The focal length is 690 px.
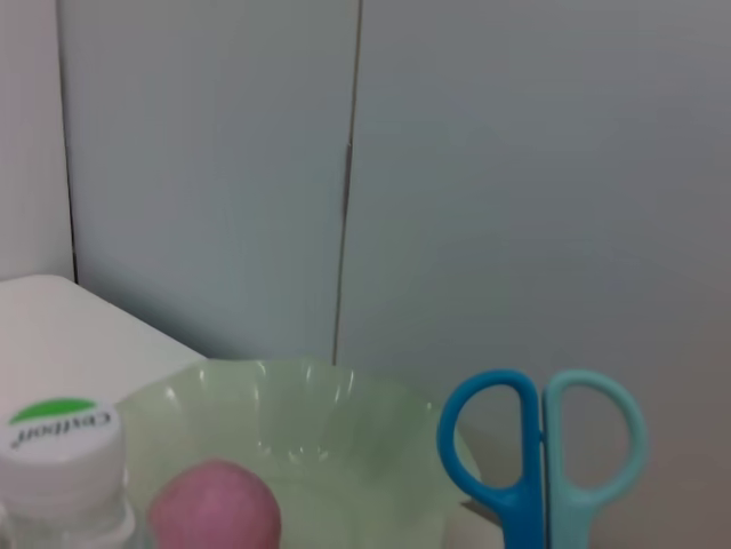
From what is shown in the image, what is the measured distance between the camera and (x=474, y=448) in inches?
17.12

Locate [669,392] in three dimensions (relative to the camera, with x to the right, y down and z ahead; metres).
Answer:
(0.146, 0.057, 0.343)

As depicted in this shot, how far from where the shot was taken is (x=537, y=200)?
0.37 metres

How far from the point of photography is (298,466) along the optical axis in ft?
1.44

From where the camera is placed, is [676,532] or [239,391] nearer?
[676,532]

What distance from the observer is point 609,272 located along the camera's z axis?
0.35 m

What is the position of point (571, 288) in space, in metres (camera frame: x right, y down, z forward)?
(0.104, 0.007, 0.365)

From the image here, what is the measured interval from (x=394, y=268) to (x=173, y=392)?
15.8 cm

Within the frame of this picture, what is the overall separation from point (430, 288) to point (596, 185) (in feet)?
0.42

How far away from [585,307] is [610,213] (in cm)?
5.2

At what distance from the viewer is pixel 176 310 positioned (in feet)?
2.12

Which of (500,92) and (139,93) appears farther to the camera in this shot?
(139,93)

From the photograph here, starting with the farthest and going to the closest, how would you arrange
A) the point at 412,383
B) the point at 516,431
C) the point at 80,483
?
the point at 412,383
the point at 516,431
the point at 80,483

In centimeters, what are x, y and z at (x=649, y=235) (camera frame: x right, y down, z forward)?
(13.2, -2.0, 33.2)

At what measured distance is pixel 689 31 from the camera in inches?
11.84

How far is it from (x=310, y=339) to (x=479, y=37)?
255mm

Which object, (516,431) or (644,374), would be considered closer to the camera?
(644,374)

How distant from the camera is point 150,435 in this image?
400mm

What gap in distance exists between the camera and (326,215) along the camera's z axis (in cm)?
48.2

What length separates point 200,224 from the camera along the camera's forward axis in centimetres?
59.0

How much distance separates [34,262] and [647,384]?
622 millimetres

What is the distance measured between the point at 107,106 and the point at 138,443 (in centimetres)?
37.9

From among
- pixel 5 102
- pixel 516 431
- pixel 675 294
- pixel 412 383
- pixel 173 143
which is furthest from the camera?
pixel 5 102
